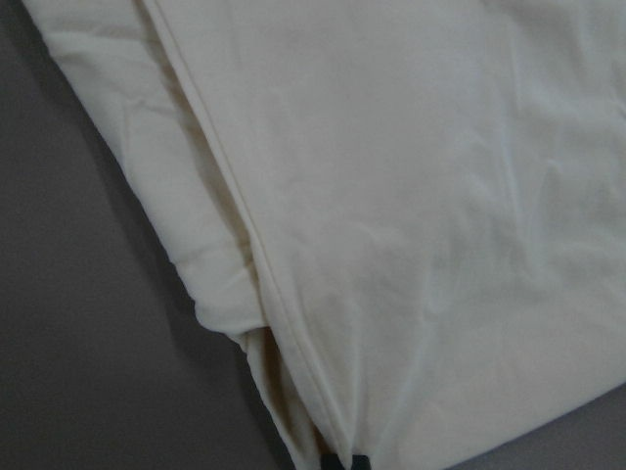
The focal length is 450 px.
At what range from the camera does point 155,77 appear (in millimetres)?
160

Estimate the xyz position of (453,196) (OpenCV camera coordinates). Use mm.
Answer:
(56, -17, 182)

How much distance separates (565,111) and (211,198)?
15.7 cm

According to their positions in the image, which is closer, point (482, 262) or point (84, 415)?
point (84, 415)

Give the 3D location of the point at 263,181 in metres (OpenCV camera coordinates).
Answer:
(-0.018, -0.020, 0.165)

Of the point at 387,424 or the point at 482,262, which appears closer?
the point at 387,424

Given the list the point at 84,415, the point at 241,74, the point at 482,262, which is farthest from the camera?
the point at 482,262

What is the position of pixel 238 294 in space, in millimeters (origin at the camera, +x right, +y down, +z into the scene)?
(-26, 19, 157)

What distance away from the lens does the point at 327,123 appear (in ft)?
0.58

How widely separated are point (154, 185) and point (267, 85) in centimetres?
5.6

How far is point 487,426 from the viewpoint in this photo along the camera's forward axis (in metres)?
0.18

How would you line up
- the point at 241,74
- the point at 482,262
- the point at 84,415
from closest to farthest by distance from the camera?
1. the point at 84,415
2. the point at 241,74
3. the point at 482,262

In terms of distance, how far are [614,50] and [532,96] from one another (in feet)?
0.17

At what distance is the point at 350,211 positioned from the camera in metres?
0.17

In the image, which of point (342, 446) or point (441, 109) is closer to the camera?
point (342, 446)

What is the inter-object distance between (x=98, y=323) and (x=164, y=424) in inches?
1.59

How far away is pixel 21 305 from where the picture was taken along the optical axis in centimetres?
14.6

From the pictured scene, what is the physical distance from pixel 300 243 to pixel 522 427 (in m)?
0.12

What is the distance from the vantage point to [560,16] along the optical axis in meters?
0.20

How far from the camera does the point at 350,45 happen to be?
7.09 inches

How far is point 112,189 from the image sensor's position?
0.510 feet

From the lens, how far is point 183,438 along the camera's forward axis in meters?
0.15

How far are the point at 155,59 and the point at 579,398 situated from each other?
0.22 meters
